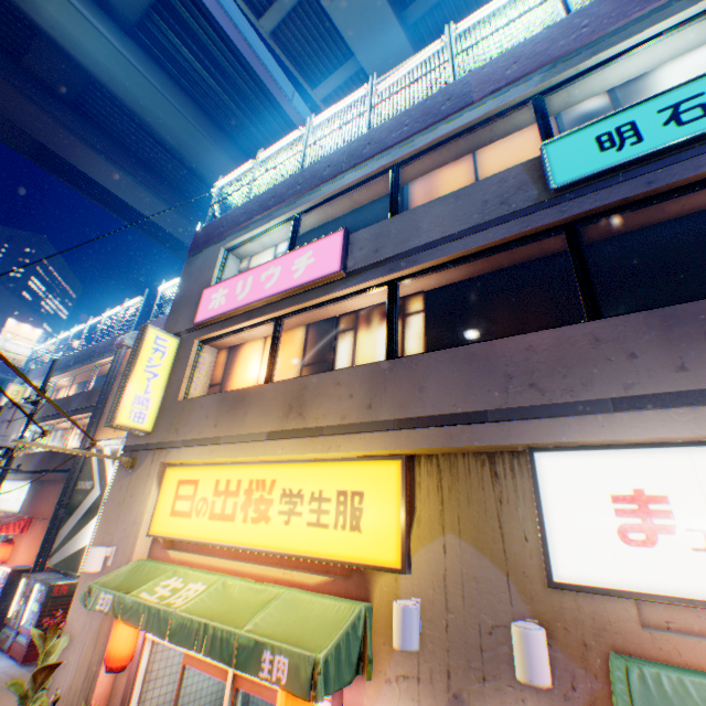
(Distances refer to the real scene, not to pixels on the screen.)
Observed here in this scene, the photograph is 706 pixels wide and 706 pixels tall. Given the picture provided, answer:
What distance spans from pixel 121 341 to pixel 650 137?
19.9 meters

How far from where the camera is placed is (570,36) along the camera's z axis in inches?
238

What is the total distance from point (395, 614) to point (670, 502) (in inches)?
116

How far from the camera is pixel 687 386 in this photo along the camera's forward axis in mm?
3428

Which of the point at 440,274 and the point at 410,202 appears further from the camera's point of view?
the point at 410,202

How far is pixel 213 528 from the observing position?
20.4 feet

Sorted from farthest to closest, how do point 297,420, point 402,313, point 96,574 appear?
point 96,574 → point 402,313 → point 297,420

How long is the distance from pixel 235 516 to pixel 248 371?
328 centimetres

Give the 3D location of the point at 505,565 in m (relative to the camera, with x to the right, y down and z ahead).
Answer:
(1.68, 2.33, 3.88)

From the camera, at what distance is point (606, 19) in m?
5.78

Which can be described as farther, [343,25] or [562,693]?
[343,25]

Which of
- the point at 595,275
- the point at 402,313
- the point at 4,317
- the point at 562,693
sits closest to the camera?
the point at 562,693

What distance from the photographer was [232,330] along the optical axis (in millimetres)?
8406

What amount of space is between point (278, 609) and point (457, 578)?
2319 mm

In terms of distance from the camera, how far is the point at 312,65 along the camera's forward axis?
691 inches

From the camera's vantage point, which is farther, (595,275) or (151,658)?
(151,658)

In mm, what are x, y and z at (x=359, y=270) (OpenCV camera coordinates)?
(114, -1549, 6652)

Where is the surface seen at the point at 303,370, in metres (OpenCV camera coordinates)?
(-1.01, 0.35, 7.29)

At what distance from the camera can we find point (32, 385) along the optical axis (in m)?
3.68

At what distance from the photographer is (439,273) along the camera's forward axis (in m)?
6.04

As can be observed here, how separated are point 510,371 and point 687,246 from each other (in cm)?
278

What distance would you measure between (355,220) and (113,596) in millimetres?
8536

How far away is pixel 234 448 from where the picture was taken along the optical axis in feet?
21.6
